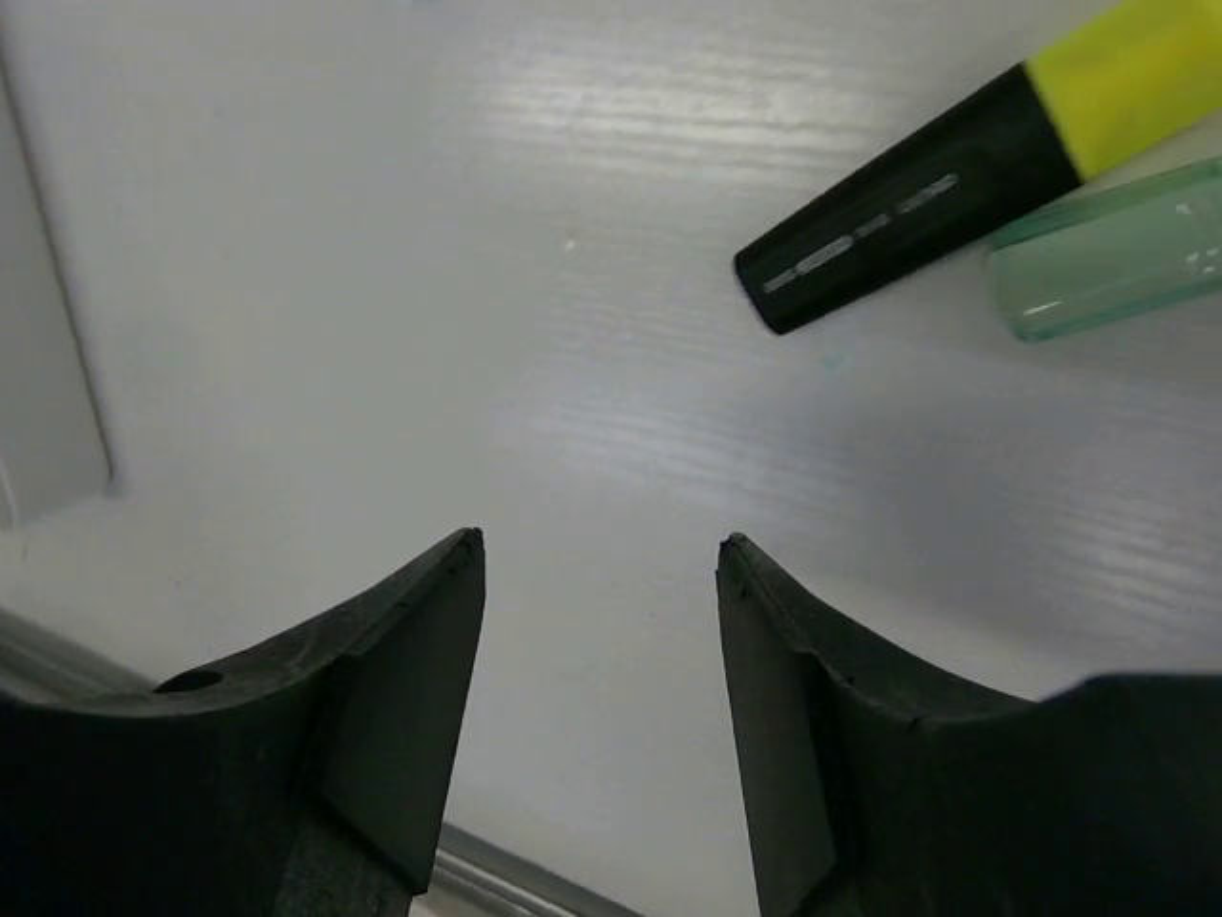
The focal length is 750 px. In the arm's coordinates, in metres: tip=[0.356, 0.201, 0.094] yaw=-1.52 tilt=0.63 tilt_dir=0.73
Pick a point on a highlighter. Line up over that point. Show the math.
Highlighter: pixel (1135, 77)
Spot straight below the gripper: (721, 428)
Offset right in the image ≈ 0.080 m
Offset up in the image ≈ 0.087 m
Image right, in the arm's axes = (cos(yaw), sin(yaw)) = (cos(-1.52), sin(-1.52)) = (0.051, -0.999)
Image up, in the arm's axes = (-sin(yaw), cos(yaw)) = (0.999, 0.051)
Move = offset right * image right + offset up * image up = 0.080 * (0.051, -0.999) + 0.087 * (0.999, 0.051) = (0.091, -0.075) m
Goal = tip + move = (0.356, 0.201) + (0.091, -0.075) = (0.447, 0.126) m
Length of the move = sqrt(0.091^2 + (-0.075)^2) = 0.118 m
Lined up before moving (within 0.02 m)? 0.118 >= 0.02, so no
